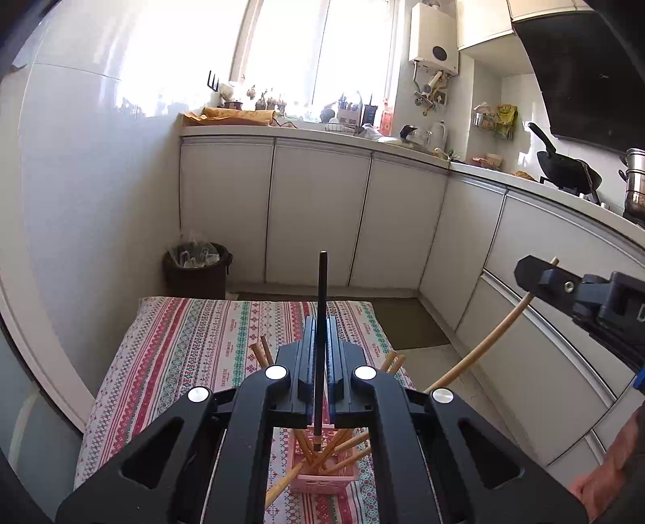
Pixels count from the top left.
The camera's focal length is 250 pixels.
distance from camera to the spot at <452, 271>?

994 millimeters

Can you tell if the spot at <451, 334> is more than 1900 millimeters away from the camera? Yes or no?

no

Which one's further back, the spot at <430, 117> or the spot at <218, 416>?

the spot at <430, 117>

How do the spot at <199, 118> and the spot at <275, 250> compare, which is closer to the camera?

the spot at <199, 118>

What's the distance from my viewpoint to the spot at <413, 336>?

1028 millimeters

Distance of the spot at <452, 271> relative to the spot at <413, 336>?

336 millimeters

